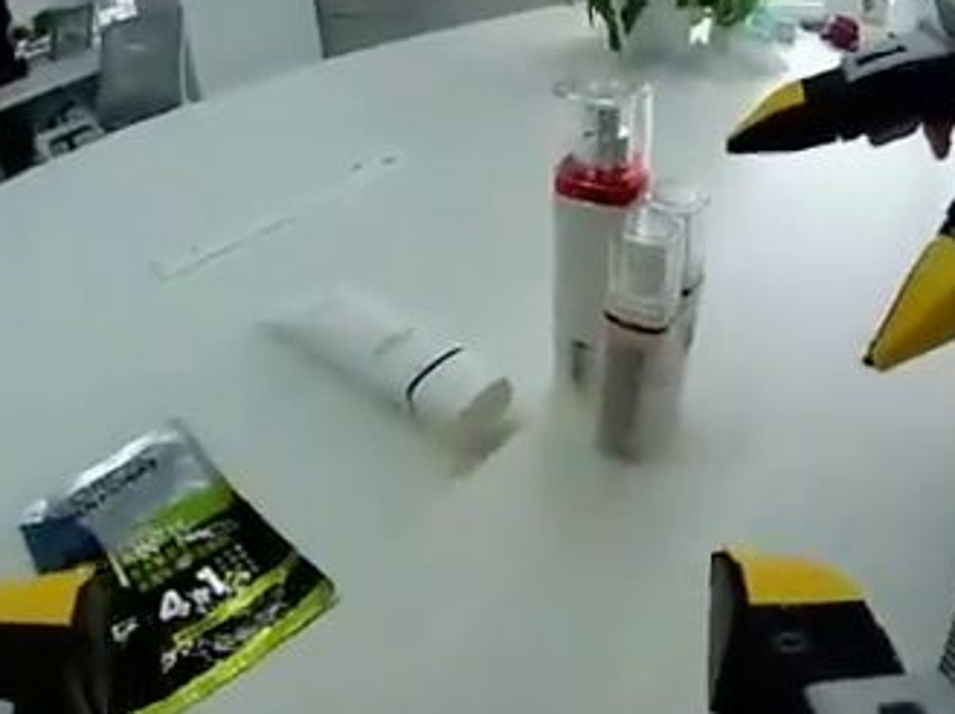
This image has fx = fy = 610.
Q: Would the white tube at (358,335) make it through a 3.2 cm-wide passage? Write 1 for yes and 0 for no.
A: 0
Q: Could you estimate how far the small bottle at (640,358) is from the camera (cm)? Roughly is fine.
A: 24
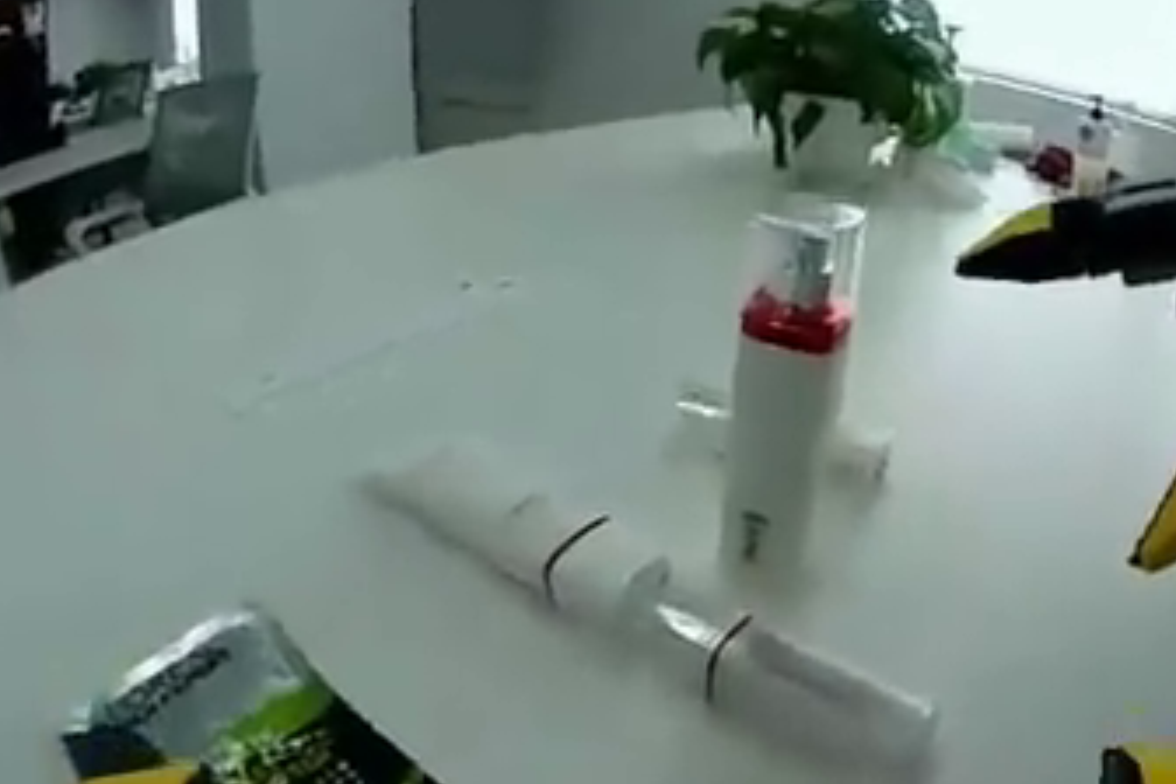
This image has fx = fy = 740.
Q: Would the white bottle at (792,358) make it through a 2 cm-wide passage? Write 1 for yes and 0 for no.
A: 0
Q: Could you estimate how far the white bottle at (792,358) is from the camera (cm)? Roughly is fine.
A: 26
